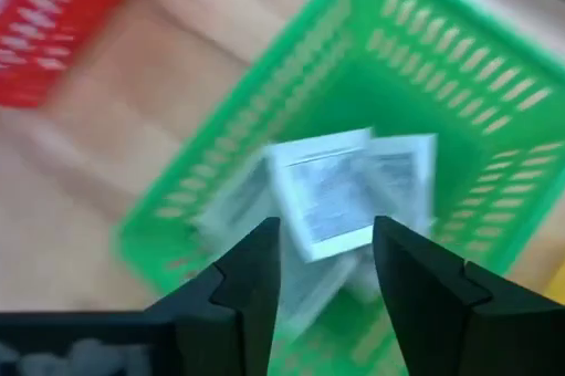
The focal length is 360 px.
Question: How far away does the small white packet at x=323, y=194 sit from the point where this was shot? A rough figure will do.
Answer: around 15 cm

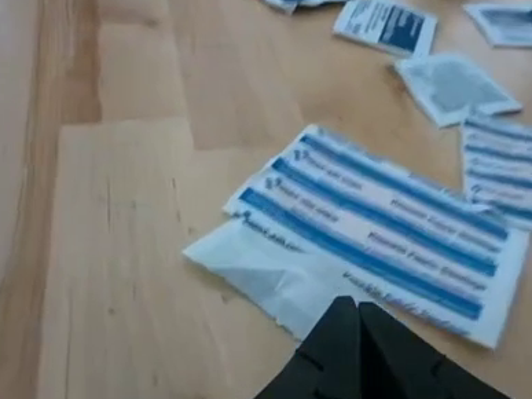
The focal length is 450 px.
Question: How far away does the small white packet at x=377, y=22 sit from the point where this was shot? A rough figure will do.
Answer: around 23 cm

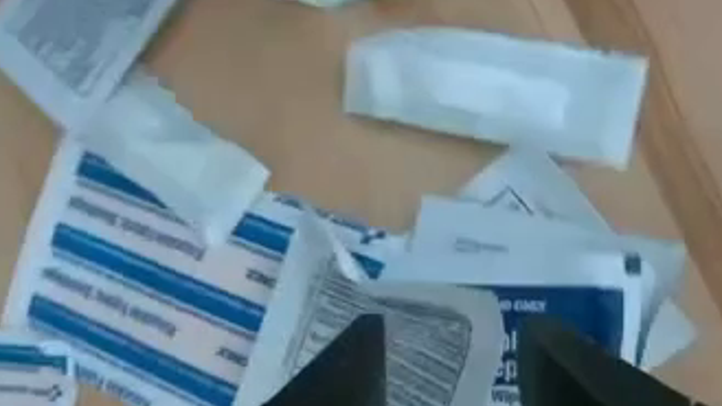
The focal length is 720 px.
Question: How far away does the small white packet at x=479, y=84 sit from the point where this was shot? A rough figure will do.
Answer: around 15 cm

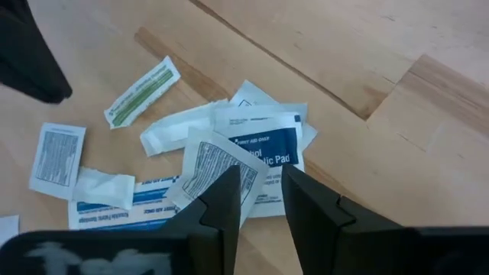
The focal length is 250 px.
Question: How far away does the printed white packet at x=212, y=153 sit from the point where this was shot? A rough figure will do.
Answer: around 15 cm

